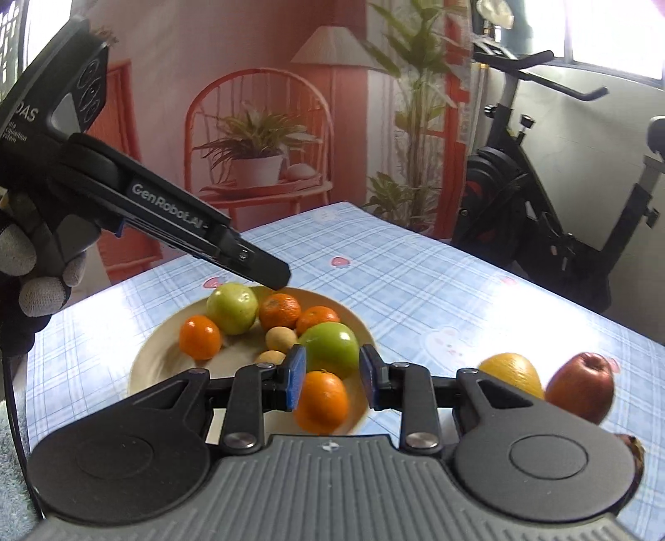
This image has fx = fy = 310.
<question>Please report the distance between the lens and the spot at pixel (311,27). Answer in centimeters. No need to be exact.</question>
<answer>I'd say 62 cm.</answer>
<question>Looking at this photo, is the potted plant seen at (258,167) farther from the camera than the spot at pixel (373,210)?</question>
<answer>Nope</answer>
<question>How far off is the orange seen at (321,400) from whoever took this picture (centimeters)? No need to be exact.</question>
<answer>Estimated at 16 cm.</answer>
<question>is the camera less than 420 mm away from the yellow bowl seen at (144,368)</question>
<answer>Yep</answer>
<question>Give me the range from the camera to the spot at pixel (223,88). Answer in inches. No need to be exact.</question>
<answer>Roughly 25 in.</answer>
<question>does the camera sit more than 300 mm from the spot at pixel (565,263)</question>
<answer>Yep</answer>
